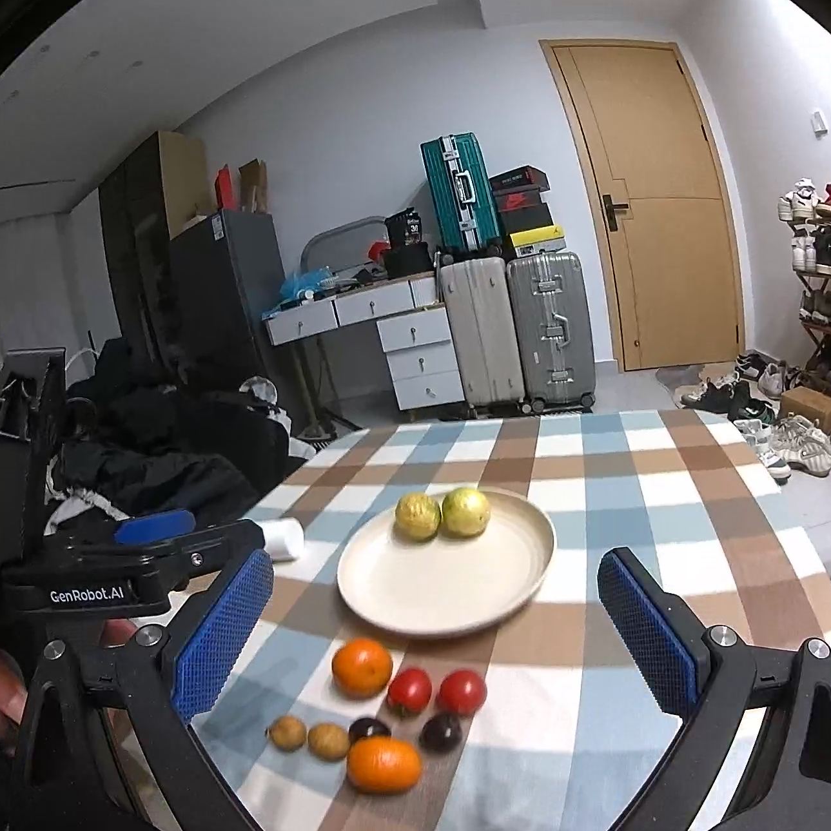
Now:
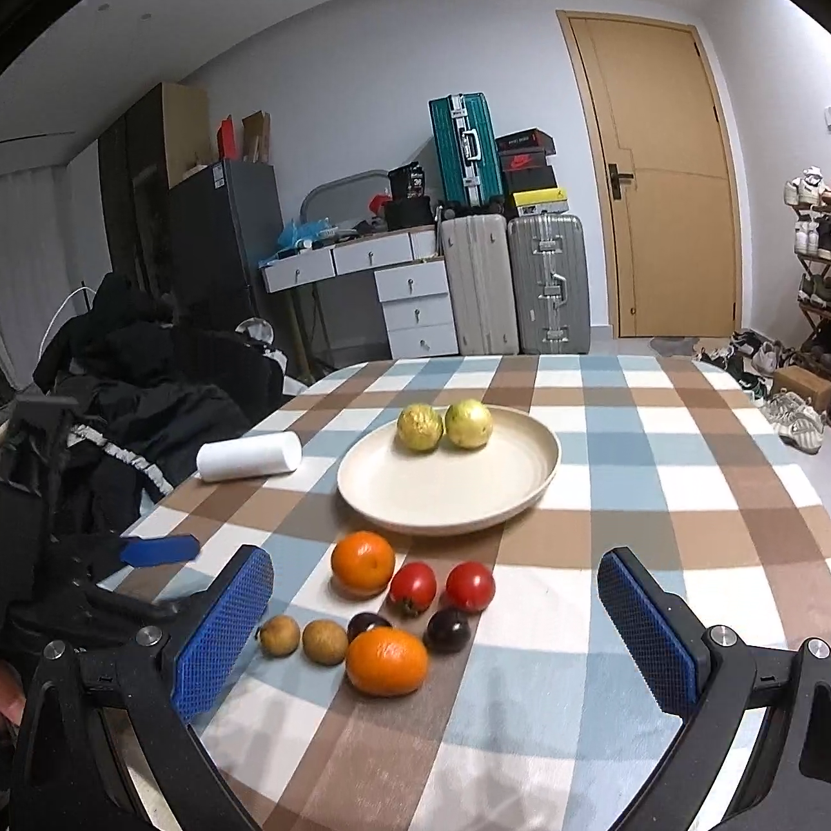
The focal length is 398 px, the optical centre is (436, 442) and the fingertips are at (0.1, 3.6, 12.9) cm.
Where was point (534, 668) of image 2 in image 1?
[523, 765]
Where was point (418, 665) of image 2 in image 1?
[412, 769]
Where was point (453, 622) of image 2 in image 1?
[445, 728]
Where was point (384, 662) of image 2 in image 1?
[380, 768]
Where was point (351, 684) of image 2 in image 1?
[352, 784]
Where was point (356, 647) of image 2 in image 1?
[355, 754]
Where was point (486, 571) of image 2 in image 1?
[478, 677]
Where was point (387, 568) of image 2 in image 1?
[384, 673]
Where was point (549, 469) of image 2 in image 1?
[545, 561]
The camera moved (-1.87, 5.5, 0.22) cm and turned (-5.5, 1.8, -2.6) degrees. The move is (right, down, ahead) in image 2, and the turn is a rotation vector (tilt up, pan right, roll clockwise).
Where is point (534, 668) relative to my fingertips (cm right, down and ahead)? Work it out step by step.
Same point in image 1: (523, 765)
Lens distortion: too large to triangulate
Estimated depth ≈ 20.4 cm
Right of the camera ≈ 5.9 cm
Down from the camera ≈ 13.5 cm
Offset = (right, down, depth) − fingertips = (5.9, 13.5, 20.4) − (0.1, 3.6, 12.9) = (5.8, 9.9, 7.5) cm
Between the fingers? no
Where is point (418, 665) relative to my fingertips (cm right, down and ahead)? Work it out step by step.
Same point in image 1: (412, 769)
Lens distortion: too large to triangulate
Estimated depth ≈ 19.0 cm
Right of the camera ≈ -0.9 cm
Down from the camera ≈ 12.0 cm
Offset = (right, down, depth) − fingertips = (-0.9, 12.0, 19.0) − (0.1, 3.6, 12.9) = (-1.0, 8.4, 6.1) cm
Between the fingers? no
